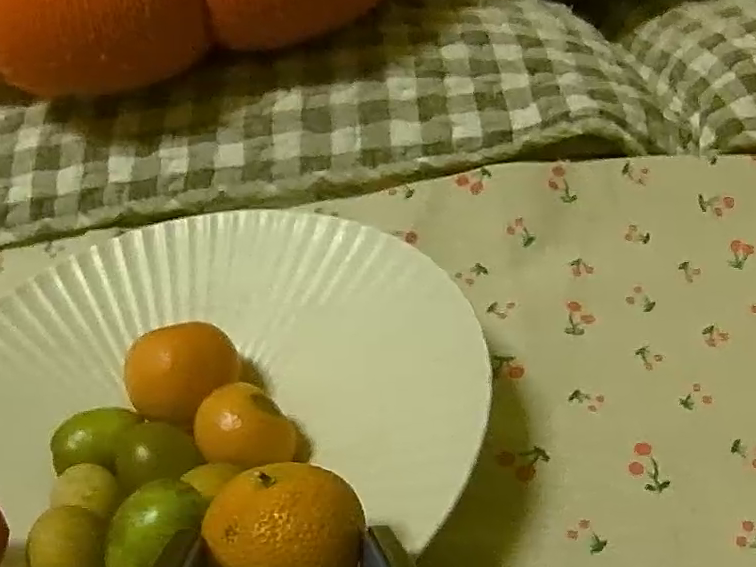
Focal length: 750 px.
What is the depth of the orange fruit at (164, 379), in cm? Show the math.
Actual size ≈ 3.9 cm
Edges: (135, 408), (218, 328)
Apparent size = √((218 - 135)² + (408 - 328)²) = 115 px
Depth = focal length · actual size / apparent size = 750 · 3.9 / 115 = 25.4 cm
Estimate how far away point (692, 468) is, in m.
0.21
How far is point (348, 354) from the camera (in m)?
0.26
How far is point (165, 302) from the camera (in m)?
0.30
